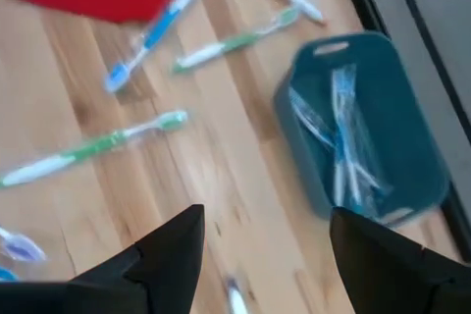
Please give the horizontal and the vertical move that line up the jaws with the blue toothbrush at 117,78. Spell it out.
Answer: Left by fourteen centimetres / up by two centimetres
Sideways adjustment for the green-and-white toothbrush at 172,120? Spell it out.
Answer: Left by eight centimetres
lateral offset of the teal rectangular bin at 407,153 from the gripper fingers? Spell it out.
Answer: Right by twenty centimetres
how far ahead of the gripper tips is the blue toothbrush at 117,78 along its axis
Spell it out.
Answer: Twenty-four centimetres
